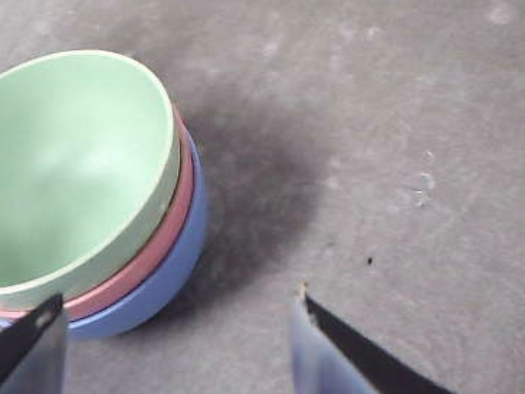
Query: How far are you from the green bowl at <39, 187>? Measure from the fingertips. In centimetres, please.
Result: approx 28.9 cm
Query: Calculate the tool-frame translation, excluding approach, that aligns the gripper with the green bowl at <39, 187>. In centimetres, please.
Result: You'd move 8.8 cm to the left and 7.7 cm down.
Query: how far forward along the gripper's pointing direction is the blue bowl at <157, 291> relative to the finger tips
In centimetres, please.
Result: Looks like 17.0 cm.
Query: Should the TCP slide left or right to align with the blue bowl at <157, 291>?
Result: From what I can see, left.
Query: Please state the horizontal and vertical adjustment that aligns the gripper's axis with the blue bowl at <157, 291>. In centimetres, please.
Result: Aligning the claw with the blue bowl at <157, 291> in the gripper's own frame takes 1.1 cm to the left and 9.6 cm down.
